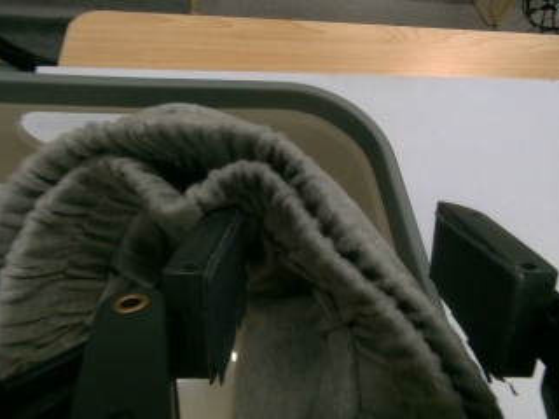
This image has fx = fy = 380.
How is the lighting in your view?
Rather dim, especially in the folds.
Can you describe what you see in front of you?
A bunched-up grey fabric item with a gathered, ribbed edge lies over a beige tray with a grey-green rim. The tray is on a white surface with a strip of light wood behind it. My two dark gripper fingers are in view, one on each side of a thick fold of the fabric.
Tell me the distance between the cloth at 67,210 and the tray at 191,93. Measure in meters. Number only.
0.066
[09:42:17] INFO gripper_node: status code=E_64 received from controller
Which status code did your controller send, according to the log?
The log gives the status code as E_64.
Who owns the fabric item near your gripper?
I can't tell from the photo.
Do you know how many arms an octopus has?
An octopus has eight arms.
